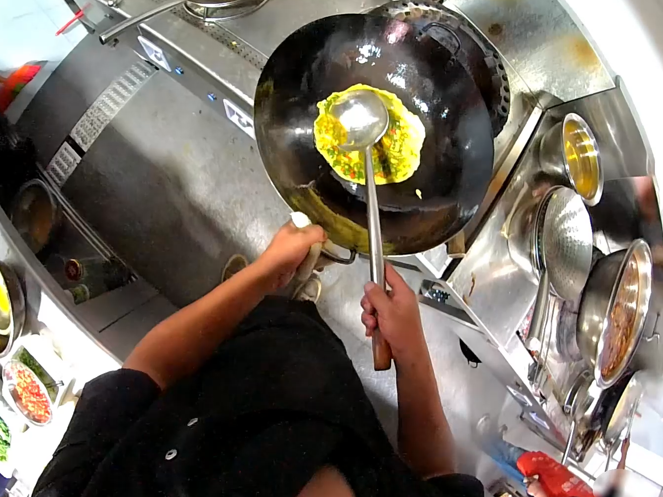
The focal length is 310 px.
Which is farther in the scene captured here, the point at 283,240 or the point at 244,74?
the point at 244,74

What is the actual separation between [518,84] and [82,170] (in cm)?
200.5

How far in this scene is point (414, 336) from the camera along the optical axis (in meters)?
0.384

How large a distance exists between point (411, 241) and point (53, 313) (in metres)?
0.860

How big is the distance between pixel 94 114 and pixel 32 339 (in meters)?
1.266

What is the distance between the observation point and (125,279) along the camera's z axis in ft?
3.351

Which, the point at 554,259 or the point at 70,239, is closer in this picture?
the point at 554,259

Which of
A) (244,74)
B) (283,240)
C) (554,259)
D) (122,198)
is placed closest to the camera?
(283,240)

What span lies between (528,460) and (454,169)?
2067 mm

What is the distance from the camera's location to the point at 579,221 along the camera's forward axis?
2.226 feet

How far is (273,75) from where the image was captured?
447 millimetres

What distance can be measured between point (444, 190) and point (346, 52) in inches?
14.02

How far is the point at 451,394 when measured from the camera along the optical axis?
1756 mm

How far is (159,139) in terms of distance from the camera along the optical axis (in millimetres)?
1279

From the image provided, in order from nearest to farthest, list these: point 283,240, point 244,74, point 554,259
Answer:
1. point 283,240
2. point 244,74
3. point 554,259

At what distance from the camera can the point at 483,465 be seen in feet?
5.956

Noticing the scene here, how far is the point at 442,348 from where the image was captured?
64.66 inches

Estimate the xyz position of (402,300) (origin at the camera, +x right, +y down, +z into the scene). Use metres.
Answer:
(0.097, 0.069, 0.400)

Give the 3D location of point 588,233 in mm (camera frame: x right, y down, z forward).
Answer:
(771, -59, 666)

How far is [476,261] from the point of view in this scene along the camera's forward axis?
2.453 feet

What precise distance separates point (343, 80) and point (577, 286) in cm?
82.6

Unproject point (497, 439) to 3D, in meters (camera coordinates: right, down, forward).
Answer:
(1.317, 1.450, 1.757)

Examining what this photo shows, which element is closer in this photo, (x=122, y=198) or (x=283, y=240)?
(x=283, y=240)
